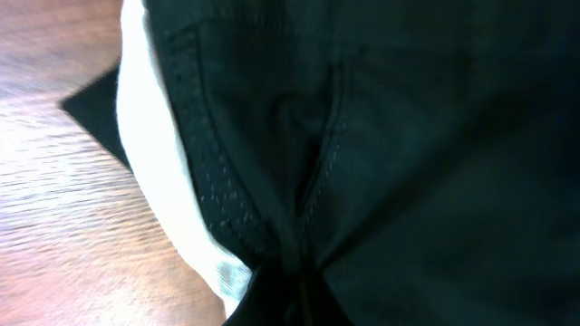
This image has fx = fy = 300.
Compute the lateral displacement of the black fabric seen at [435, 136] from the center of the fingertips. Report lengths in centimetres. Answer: I'd say 7.2 centimetres right.
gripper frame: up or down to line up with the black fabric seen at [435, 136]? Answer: It's up in the gripper's frame.
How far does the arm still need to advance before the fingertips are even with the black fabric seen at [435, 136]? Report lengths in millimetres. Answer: 64 millimetres ahead.
